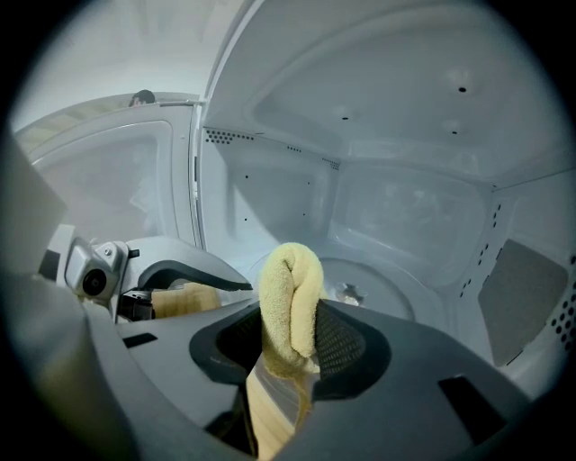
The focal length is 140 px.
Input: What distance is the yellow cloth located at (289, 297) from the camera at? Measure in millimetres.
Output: approx. 82 millimetres
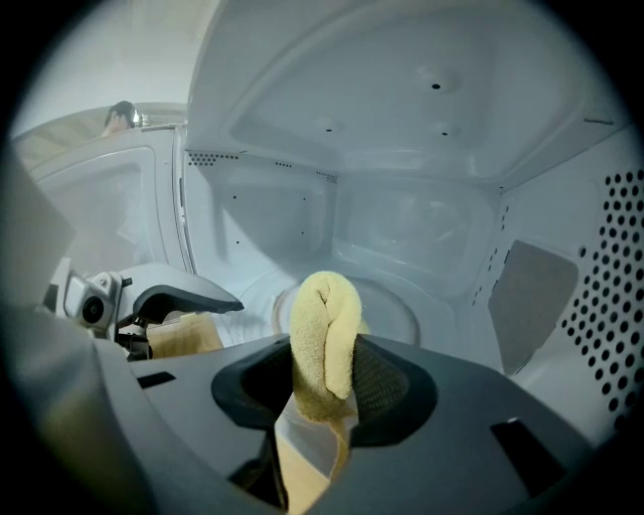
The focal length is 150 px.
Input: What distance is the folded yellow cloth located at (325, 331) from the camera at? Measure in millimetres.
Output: approx. 81 millimetres
